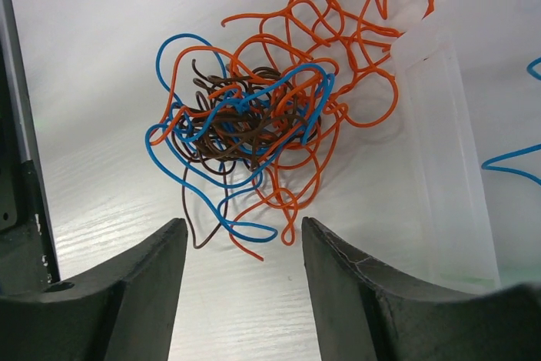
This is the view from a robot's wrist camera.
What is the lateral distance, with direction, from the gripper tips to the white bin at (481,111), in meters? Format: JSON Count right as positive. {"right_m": 0.116}
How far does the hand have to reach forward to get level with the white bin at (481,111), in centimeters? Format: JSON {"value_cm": 4.7}
